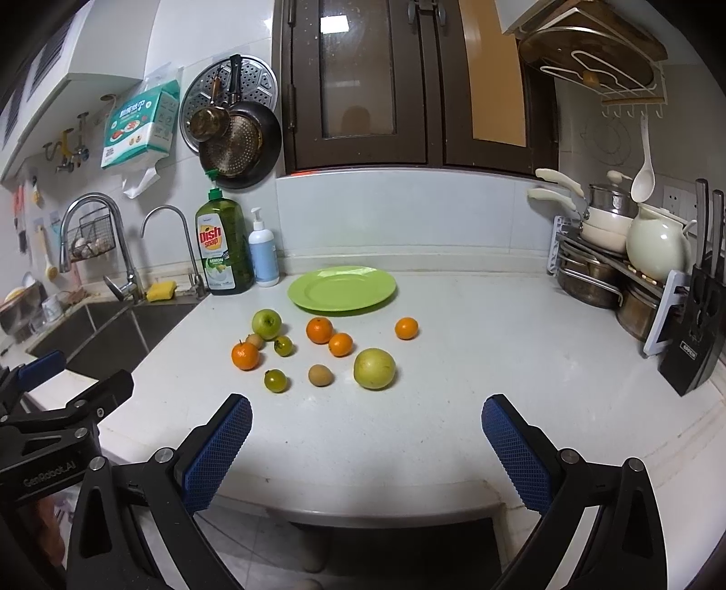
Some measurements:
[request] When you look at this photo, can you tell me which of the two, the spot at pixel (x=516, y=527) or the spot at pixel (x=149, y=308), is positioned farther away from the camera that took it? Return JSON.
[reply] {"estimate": "spot at pixel (x=149, y=308)"}
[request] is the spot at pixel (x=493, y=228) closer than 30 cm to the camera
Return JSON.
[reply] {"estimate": false}
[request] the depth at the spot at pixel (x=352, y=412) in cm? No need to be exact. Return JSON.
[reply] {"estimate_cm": 30}
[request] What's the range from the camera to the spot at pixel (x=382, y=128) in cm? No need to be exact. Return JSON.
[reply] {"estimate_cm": 60}
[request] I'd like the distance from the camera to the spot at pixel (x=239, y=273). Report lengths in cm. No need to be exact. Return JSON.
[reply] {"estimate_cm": 59}
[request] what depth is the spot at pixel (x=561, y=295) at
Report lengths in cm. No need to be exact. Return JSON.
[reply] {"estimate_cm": 54}
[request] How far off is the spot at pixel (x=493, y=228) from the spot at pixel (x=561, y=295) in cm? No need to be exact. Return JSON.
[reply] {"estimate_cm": 24}
